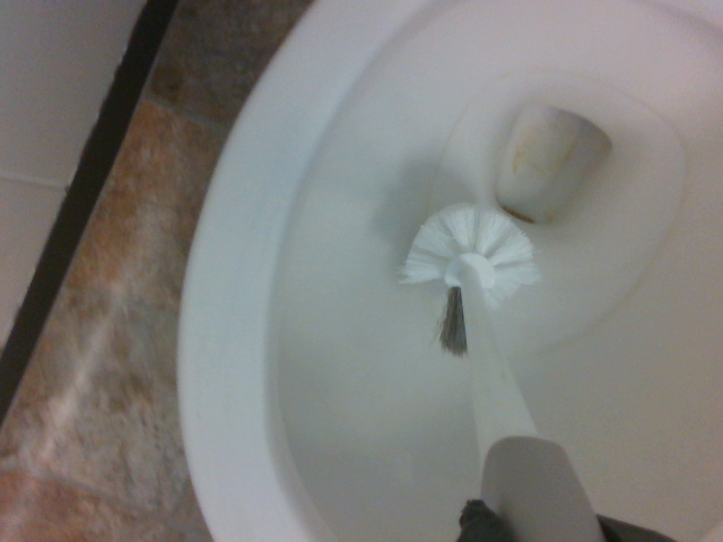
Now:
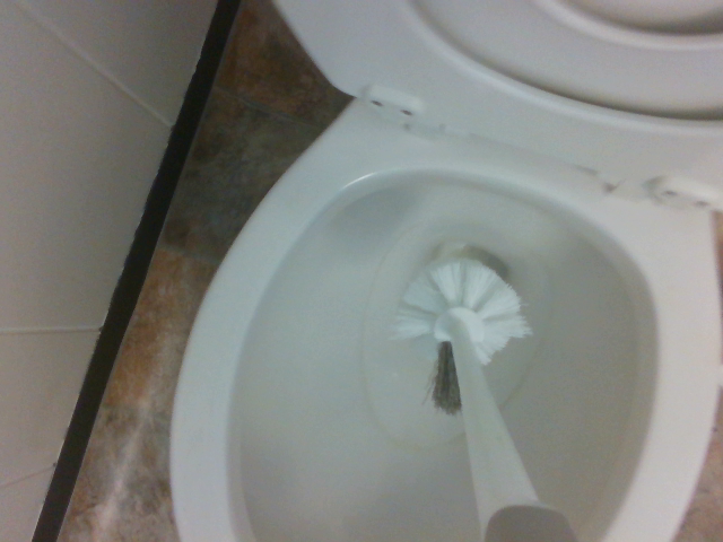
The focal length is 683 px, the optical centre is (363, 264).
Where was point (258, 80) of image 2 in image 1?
out of view
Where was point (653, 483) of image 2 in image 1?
out of view
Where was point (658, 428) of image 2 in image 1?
out of view
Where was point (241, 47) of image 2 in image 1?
out of view
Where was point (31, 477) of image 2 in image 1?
out of view
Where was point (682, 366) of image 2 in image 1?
out of view
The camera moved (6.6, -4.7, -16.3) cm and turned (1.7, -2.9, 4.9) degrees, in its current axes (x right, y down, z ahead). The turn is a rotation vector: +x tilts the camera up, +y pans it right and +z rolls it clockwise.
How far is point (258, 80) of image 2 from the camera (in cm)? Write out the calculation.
In image 1: out of view, so can't triangulate
Depth ≈ 82.4 cm
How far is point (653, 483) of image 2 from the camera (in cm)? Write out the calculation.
In image 1: out of view, so can't triangulate
Depth ≈ 44.4 cm
